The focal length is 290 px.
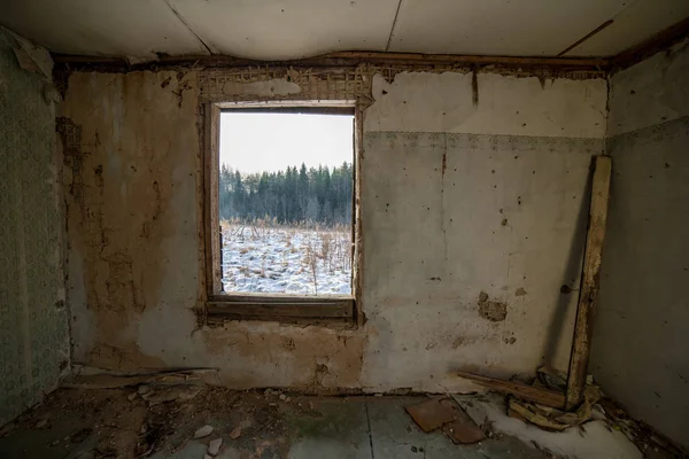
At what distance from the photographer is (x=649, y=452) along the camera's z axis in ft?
5.51

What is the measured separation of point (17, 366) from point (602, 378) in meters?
4.03

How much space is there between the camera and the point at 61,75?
6.89 ft

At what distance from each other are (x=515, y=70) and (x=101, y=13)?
2595 millimetres

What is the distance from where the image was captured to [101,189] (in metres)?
2.14

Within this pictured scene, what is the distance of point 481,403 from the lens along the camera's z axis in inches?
81.5

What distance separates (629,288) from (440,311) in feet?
4.08

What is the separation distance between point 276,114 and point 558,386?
293 cm

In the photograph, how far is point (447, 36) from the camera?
5.78ft

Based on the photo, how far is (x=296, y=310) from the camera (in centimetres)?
217

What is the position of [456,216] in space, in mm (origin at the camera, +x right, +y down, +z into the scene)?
(813, -96, 2082)

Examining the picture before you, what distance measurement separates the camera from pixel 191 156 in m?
2.10

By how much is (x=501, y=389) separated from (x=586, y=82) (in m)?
2.29

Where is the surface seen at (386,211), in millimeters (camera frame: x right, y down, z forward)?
(303, -129, 2070)

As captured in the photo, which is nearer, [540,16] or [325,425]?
[540,16]

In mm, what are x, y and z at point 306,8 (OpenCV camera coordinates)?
(-204, -1174, 1521)

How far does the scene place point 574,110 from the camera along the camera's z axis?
80.7 inches

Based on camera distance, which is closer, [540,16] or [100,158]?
[540,16]

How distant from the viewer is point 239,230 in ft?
8.21

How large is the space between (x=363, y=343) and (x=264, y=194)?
146 cm
